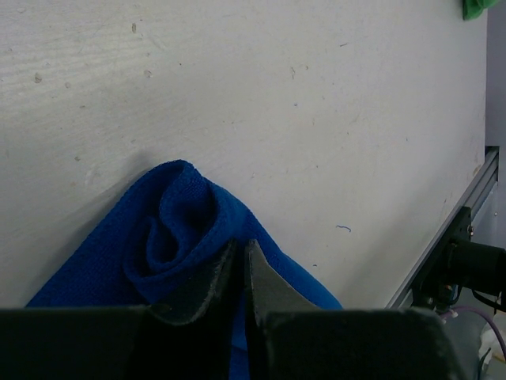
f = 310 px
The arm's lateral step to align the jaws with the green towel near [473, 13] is 28.4 cm to the right.
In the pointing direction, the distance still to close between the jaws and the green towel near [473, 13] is 34.5 cm.
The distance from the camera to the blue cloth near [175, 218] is 13.0 cm.
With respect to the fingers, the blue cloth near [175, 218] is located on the left.
